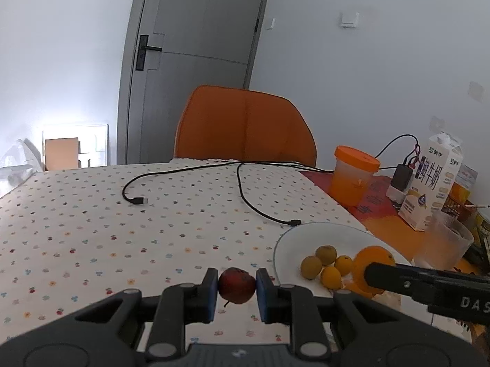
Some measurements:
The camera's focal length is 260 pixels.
**Question:** For someone standing behind the camera and facing the same way, is the small dark red round fruit seen at 236,284 to their left or right of the small olive-brown round fruit seen at 311,265?
**Answer:** Left.

**Question:** Suppose the robot picks up the small olive-brown round fruit seen at 311,265, then the small dark red round fruit seen at 236,284. Which way does its hand move between the picks, right or left?
**Answer:** Left.

